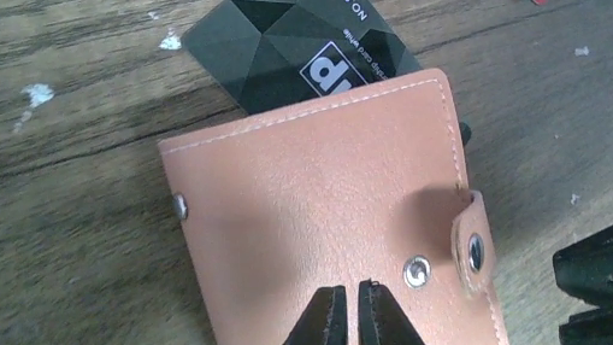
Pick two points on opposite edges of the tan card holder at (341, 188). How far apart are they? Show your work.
True size: about 7.8 cm
Edge pixels: (207, 310), (489, 233)
Apparent size = sqrt((489 - 207)^2 + (310 - 233)^2) = 292 px
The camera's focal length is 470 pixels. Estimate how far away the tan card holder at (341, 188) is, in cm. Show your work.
Depth = focal length * true size / apparent size = 470 * 7.8 / 292 = 12.6 cm
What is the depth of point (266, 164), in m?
0.116
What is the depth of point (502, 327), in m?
0.143
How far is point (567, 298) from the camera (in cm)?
18.2
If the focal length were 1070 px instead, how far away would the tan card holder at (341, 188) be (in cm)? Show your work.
Depth = focal length * true size / apparent size = 1070 * 7.8 / 292 = 28.6 cm
